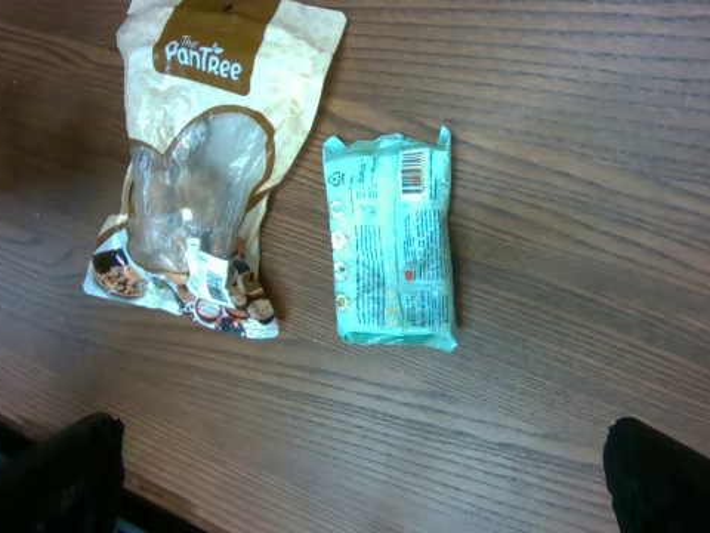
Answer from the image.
Suppose the barcode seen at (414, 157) leans over sideways onto the brown pouch. Which side of the barcode should be propped, left or right, camera's view?
A. right
B. left
B
After a horizontal mirror of the image, is the brown pouch found to the left or right of the barcode?
A. left
B. right
B
With image rows numbered from the top starting at zero, is the row number of the green packet seen at (388, 179) smaller than that of the brown pouch?
A. yes
B. no
B
Discarding the one that sits higher in the picture, which of the green packet seen at (388, 179) or the brown pouch is kept?
A. the brown pouch
B. the green packet
B
